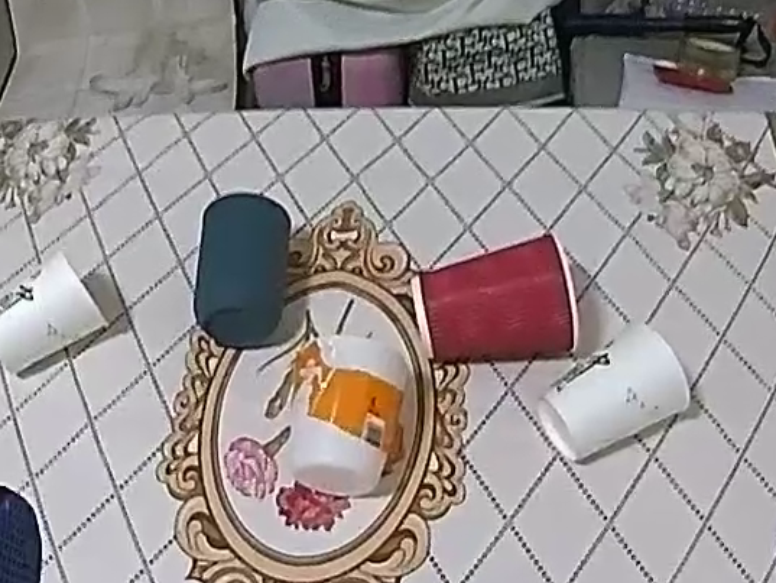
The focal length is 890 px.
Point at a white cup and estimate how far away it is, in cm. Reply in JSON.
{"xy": [620, 392], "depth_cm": 57.6}
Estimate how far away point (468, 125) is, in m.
0.846
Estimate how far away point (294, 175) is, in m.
0.803
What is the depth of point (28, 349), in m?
0.636
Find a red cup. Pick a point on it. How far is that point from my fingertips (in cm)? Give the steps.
Where the fingertips would meet: at (413, 482), depth ≈ 12.9 cm
Red cup: at (500, 307), depth ≈ 61.8 cm
Forward = object depth − fingertip depth = 61.8 − 12.9 = 48.9 cm
Right of the fingertips ≈ 6.5 cm
Down from the fingertips ≈ 1.3 cm
Distance = √(forward² + right² + down²) = √(48.9² + 6.5² + 1.3²) = 49.3 cm
